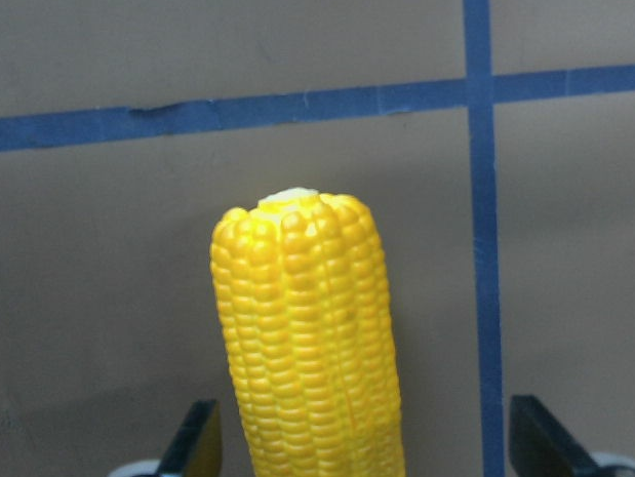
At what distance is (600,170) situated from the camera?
180 millimetres

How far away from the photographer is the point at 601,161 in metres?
0.180

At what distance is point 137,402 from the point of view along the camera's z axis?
0.552 feet

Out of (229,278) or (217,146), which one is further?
(217,146)

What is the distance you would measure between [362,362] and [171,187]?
8.3 centimetres

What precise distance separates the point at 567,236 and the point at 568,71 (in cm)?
6.2

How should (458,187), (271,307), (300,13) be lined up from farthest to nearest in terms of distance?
1. (458,187)
2. (300,13)
3. (271,307)

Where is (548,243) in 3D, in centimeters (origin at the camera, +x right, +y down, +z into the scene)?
(9.0, 0.2, 18.3)

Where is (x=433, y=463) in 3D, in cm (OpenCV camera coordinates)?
(4.7, 9.2, 19.3)

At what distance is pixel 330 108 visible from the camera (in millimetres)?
159

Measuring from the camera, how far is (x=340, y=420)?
132 millimetres

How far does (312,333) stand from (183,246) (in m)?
0.060

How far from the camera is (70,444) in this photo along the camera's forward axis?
167 mm

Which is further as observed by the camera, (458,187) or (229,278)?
(458,187)

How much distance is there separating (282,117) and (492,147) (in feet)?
0.253

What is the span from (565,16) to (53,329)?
0.680 feet

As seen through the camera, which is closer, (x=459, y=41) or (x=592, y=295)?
(x=459, y=41)

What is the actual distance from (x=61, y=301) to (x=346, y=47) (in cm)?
12.6

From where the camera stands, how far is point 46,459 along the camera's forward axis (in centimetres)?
16.7

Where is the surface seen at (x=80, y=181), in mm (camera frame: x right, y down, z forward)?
(-75, -18, 151)

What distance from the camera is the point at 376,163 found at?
0.166 m

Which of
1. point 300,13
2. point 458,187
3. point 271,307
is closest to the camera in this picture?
point 271,307

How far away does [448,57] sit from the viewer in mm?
163
